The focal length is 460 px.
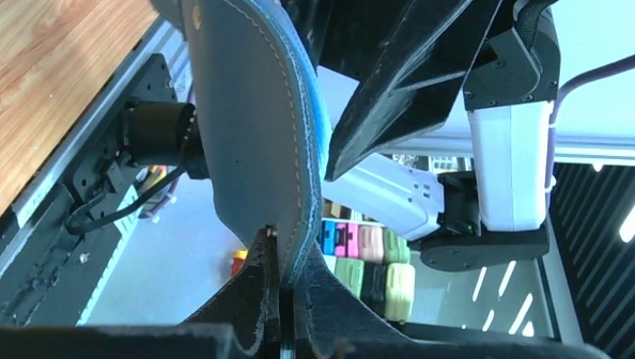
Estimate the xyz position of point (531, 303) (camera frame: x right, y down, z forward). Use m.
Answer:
(2.091, 1.223, 4.617)

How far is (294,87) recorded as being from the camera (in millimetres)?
102

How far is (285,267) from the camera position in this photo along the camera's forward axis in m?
0.104

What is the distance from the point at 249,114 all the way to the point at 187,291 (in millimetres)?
546

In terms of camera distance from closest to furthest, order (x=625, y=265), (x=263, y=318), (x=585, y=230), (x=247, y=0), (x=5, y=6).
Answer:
1. (x=263, y=318)
2. (x=247, y=0)
3. (x=5, y=6)
4. (x=625, y=265)
5. (x=585, y=230)

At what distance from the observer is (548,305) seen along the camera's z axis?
4.265m

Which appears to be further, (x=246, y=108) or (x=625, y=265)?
(x=625, y=265)

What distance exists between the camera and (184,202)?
1.929 ft

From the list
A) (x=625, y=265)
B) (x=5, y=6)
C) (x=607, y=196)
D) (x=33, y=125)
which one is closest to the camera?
(x=5, y=6)

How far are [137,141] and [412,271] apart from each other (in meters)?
4.157

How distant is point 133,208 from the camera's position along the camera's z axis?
41.5cm

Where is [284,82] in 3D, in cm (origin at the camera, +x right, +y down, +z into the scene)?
(-0.8, -2.2, 10.4)

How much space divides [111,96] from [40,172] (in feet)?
0.357

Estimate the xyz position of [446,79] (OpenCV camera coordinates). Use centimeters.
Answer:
(5.0, -3.9, 18.4)

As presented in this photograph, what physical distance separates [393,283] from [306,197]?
4300 mm

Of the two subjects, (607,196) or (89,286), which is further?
(607,196)

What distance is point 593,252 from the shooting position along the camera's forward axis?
13.082 ft

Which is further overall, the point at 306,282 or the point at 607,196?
the point at 607,196

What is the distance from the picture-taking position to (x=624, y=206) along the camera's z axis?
11.876 ft

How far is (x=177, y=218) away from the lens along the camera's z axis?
1.874 ft

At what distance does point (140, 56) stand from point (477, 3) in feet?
1.270

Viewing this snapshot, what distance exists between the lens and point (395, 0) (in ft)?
0.628

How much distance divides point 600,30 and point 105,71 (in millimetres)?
617
